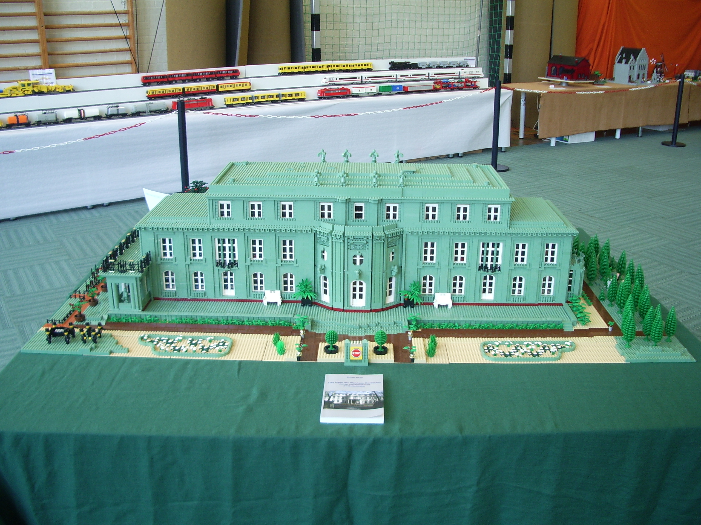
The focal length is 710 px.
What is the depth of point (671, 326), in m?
1.978
